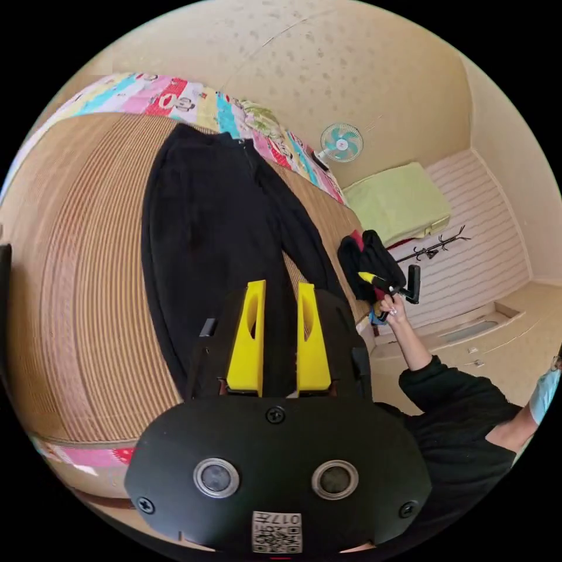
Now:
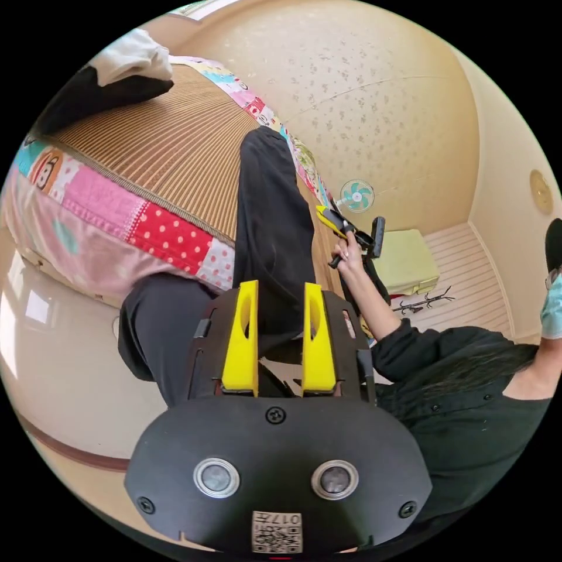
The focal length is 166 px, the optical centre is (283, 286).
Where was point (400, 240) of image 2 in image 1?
[400, 178]
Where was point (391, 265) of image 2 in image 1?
[396, 209]
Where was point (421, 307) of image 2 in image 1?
[436, 250]
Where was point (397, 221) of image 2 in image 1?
[393, 157]
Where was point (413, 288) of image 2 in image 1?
[425, 230]
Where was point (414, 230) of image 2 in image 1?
[414, 164]
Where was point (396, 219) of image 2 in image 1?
[392, 155]
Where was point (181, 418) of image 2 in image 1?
on the gripper
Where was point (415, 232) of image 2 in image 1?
[415, 165]
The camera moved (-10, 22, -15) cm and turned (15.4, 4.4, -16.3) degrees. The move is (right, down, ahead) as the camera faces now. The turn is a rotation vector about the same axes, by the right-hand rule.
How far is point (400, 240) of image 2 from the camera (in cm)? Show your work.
Same point in image 1: (400, 178)
Lens distortion: too large to triangulate
Depth by eye ≈ 191.1 cm
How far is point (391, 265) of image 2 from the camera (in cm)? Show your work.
Same point in image 1: (396, 209)
Lens distortion: too large to triangulate
Depth by eye ≈ 188.0 cm
